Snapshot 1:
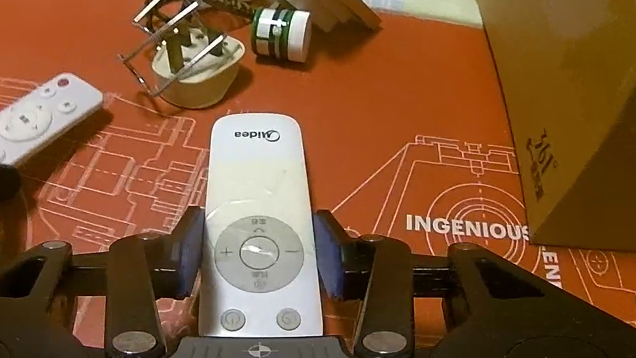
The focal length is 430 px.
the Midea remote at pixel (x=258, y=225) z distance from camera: 13.7 centimetres
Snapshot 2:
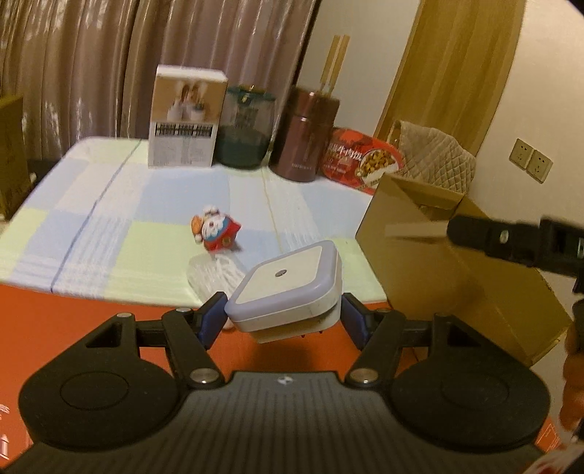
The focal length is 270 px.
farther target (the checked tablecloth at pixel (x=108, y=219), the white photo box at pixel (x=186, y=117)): the white photo box
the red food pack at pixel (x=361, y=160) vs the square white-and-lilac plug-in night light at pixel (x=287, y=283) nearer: the square white-and-lilac plug-in night light
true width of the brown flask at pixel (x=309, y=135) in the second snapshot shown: 10.9 centimetres
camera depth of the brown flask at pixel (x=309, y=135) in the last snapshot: 52.9 centimetres
